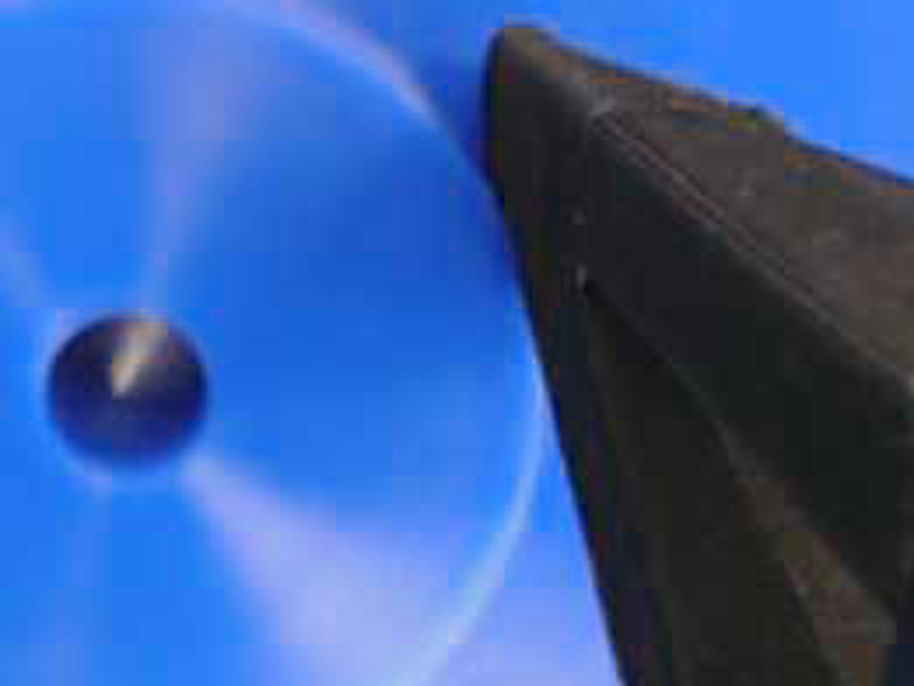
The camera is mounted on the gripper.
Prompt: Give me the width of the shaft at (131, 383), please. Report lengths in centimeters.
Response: 1.2 cm

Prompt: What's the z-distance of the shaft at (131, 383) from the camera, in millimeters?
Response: 165 mm

